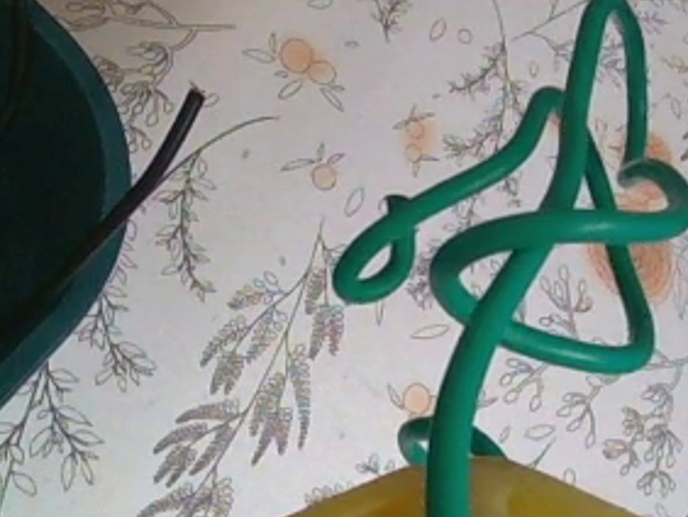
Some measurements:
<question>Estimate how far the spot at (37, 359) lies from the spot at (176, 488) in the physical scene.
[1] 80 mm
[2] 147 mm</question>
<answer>[1]</answer>
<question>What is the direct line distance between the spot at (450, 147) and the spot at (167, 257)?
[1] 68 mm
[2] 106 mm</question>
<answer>[2]</answer>
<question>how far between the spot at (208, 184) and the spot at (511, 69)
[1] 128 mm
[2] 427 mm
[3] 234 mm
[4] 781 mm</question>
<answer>[1]</answer>
